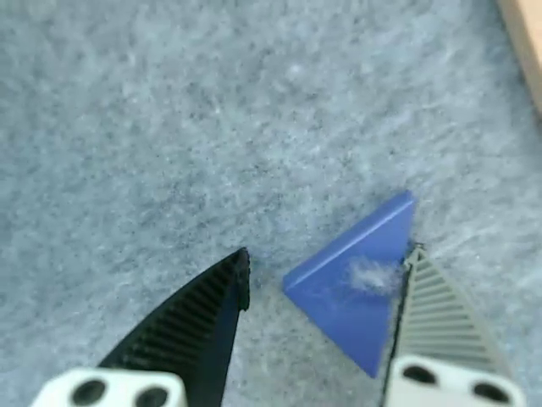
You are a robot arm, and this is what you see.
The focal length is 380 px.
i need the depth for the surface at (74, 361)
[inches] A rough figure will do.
Roughly 6 in.
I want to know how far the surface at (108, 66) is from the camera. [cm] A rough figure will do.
The depth is 10 cm.
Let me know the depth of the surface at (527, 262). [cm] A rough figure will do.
12 cm.
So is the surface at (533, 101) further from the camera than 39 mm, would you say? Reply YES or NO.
YES
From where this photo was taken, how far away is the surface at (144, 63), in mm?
Somewhere near 102 mm.
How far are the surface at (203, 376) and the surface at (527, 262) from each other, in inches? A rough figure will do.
It comes to 4 in.
